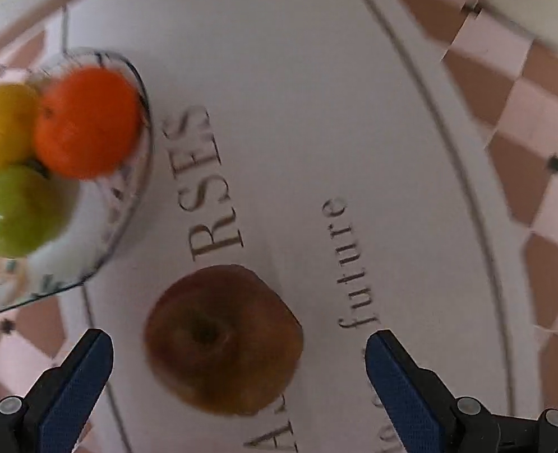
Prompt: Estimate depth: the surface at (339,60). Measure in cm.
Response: 18.9 cm

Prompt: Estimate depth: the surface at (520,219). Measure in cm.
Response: 16.4 cm

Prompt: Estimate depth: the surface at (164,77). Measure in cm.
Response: 20.1 cm

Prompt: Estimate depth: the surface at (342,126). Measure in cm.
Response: 18.3 cm

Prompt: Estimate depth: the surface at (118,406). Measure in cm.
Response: 17.2 cm

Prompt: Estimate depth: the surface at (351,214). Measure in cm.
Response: 17.5 cm

